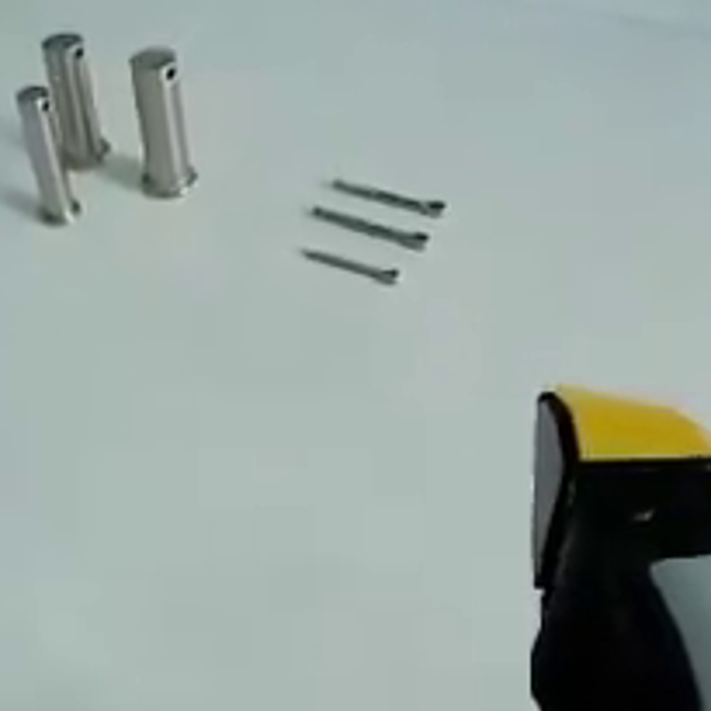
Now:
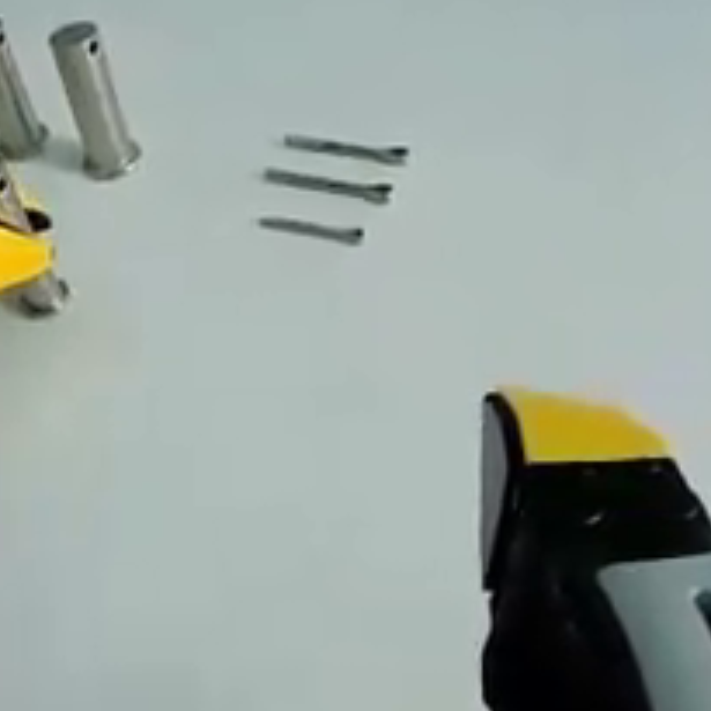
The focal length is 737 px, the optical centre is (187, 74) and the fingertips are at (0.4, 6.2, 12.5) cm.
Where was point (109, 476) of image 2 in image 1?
[146, 476]
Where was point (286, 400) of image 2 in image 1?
[318, 417]
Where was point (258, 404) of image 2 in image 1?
[292, 419]
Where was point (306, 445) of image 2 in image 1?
[334, 460]
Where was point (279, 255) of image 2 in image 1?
[322, 288]
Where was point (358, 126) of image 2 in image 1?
[401, 178]
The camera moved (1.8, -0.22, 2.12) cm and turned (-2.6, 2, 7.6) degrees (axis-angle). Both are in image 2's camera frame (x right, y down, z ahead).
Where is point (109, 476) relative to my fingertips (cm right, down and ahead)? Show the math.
In image 1: (146, 476)
Lens distortion: too large to triangulate
Depth by eye ~ 18.6 cm
Right of the camera ~ -2.2 cm
Down from the camera ~ 11.4 cm
From the fingertips = (right, down, depth) - fingertips = (-2.2, 11.4, 18.6) - (0.4, 6.2, 12.5) = (-2.6, 5.2, 6.1) cm
Is that point where the fingertips would close? no
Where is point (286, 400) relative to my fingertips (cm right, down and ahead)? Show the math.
In image 1: (318, 417)
Lens distortion: too large to triangulate
Depth by eye ~ 19.8 cm
Right of the camera ~ 2.9 cm
Down from the camera ~ 9.5 cm
From the fingertips = (right, down, depth) - fingertips = (2.9, 9.5, 19.8) - (0.4, 6.2, 12.5) = (2.5, 3.3, 7.3) cm
Is that point where the fingertips would close? no
